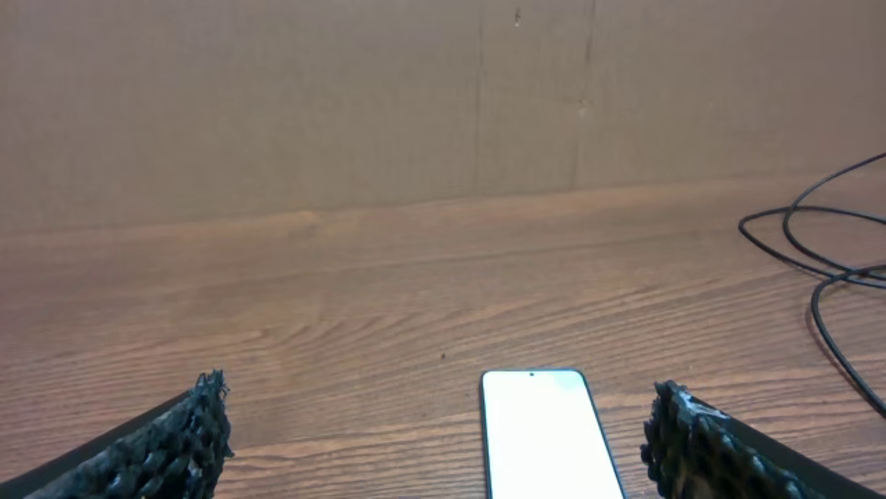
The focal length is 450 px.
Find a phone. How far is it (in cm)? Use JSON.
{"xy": [548, 456], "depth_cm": 27.2}
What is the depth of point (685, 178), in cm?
69.0
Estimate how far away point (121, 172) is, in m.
0.551
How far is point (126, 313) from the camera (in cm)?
41.5
